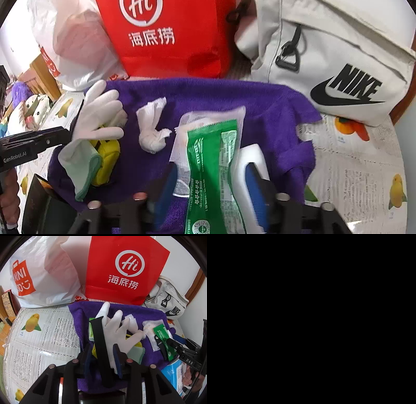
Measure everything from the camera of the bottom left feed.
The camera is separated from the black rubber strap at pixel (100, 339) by 13.1 cm.
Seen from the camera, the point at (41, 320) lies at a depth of 18.3 cm.
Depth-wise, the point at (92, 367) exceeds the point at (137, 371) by 8.6 cm.
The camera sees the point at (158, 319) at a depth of 27.0 cm.
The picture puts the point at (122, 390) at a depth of 13.5 cm.
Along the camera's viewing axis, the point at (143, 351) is 14.2 cm out.
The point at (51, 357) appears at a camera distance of 14.3 cm.
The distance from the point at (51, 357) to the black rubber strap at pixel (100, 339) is 12.2 cm.
